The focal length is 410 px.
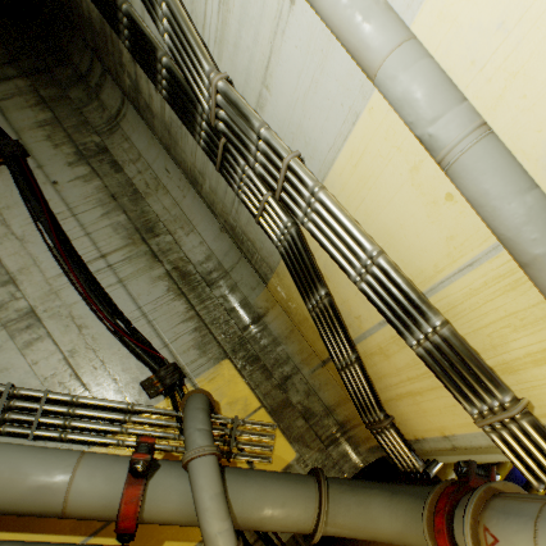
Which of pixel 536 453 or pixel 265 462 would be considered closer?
pixel 536 453

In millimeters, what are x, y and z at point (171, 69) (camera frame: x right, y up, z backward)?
(-820, 1677, -3754)

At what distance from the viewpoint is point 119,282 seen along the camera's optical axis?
466 cm

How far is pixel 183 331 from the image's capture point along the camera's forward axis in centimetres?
458

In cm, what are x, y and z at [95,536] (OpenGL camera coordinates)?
(-155, -233, -363)

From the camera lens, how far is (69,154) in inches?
204

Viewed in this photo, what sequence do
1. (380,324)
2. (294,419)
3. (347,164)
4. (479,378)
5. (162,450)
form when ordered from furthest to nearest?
(294,419) > (162,450) > (380,324) > (347,164) > (479,378)

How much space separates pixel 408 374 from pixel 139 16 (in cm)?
386

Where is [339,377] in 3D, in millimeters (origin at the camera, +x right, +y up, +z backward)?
(706, -1110, -4185)

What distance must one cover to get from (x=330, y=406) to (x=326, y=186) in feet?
8.55

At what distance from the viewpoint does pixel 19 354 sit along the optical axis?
4.15 m

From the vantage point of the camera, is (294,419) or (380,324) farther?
(294,419)

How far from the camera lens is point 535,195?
1.56m

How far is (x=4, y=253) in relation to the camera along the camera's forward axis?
4536 mm

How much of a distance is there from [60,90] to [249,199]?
10.9ft

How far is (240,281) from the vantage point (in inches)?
190

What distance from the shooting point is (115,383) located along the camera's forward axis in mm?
4211

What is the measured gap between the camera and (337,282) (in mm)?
3363

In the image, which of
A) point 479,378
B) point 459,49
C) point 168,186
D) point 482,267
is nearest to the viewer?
point 459,49

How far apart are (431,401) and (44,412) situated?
3.44 meters

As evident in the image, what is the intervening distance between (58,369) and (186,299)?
4.57 ft

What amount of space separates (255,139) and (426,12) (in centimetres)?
152
